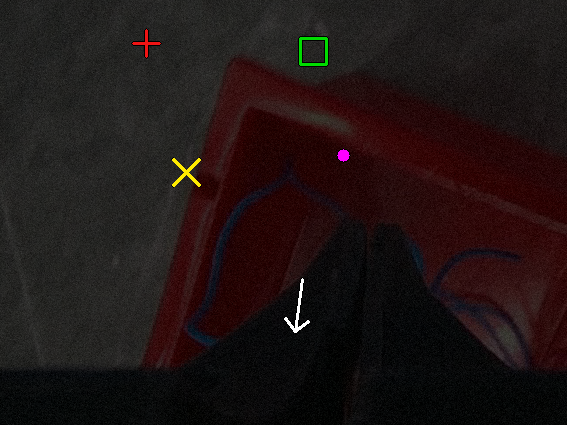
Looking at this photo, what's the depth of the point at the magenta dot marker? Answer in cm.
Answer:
Approx. 26.3 centimetres.
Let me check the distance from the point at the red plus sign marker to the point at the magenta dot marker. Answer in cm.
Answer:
Approx. 8.8 centimetres.
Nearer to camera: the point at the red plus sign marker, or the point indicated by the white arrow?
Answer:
The point indicated by the white arrow.
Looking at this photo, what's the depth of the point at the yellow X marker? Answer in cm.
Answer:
Approx. 29.9 centimetres.
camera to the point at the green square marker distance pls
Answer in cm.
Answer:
Approx. 26.5 centimetres.
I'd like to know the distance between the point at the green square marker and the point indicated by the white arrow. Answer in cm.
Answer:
Approx. 18.8 centimetres.
